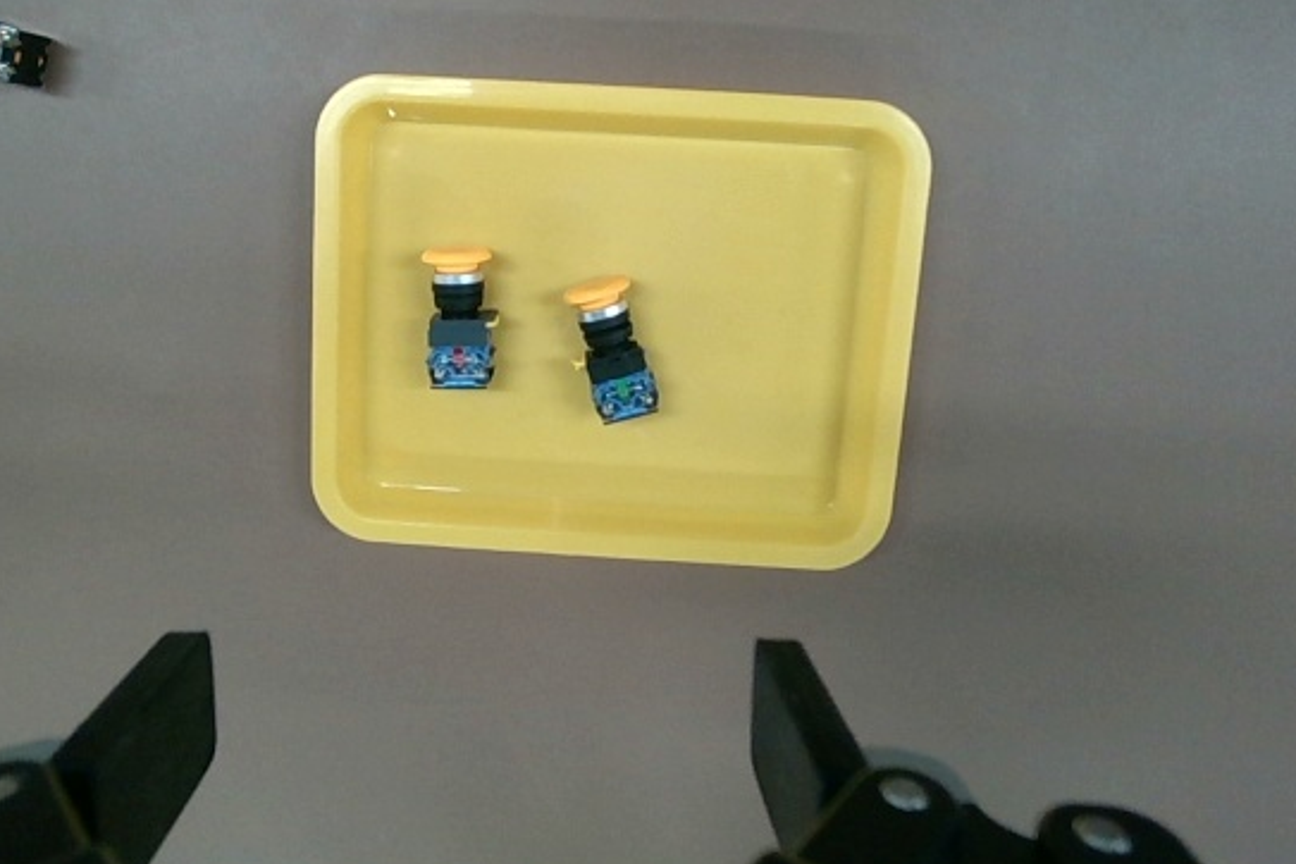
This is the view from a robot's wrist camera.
how far away is the yellow-orange cap at [605, 292] from the tray at [764, 216]
=> 10.4 cm
width of the tray?
=> 33.1 cm
If I'm looking through this camera, how far away is the yellow-orange cap at [605, 292]?
=> 50.7 cm
